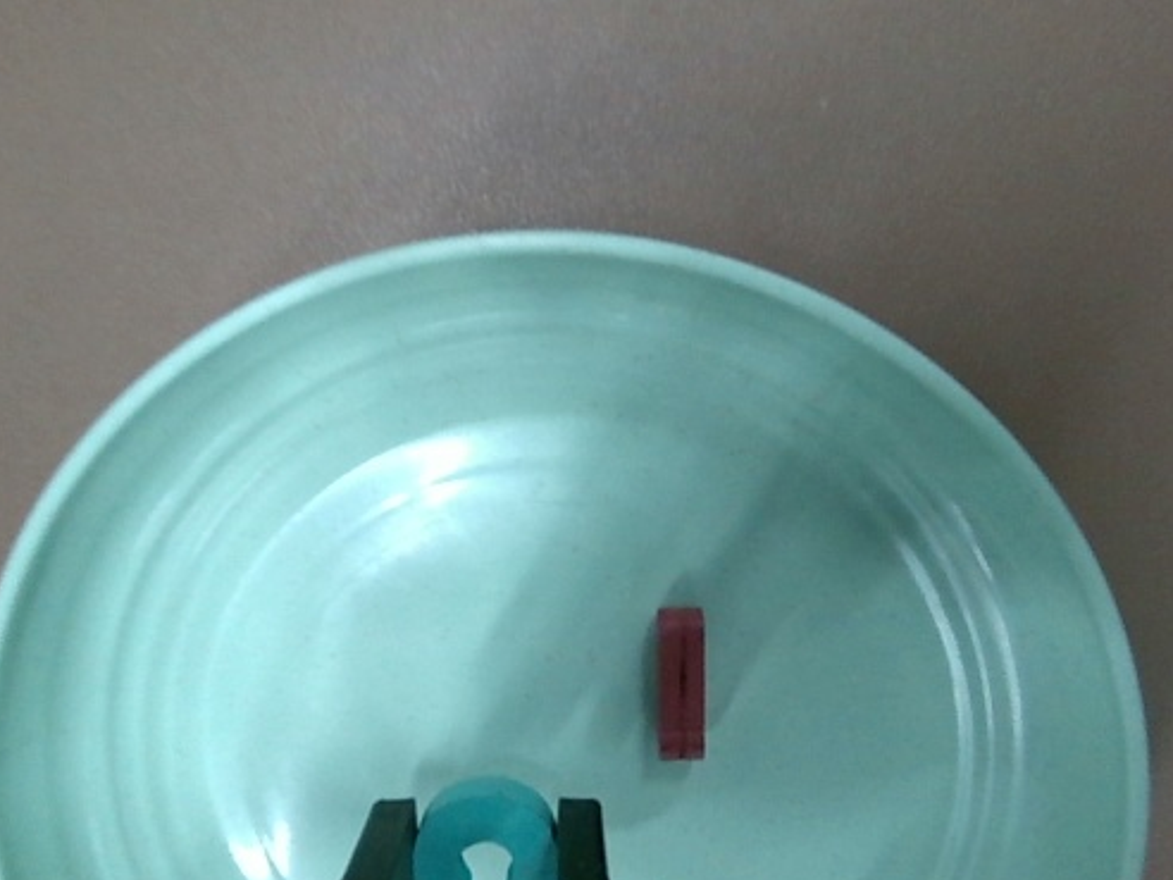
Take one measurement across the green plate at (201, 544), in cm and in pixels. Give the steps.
Real size ≈ 18.5 cm
Opposite edges: (3, 578), (1136, 679)
Size in pixels = √((1136 − 3)² + (679 − 578)²) = 1137 px
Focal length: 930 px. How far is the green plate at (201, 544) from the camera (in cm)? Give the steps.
Distance from the camera = focal length × real size / size in pixels = 930 × 18.5 / 1137 = 15.1 cm
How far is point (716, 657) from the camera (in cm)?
16.6
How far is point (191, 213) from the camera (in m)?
0.164
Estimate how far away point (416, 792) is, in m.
0.172
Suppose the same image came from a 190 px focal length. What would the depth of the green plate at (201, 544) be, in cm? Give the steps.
Distance from the camera = focal length × real size / size in pixels = 190 × 18.5 / 1137 = 3.1 cm
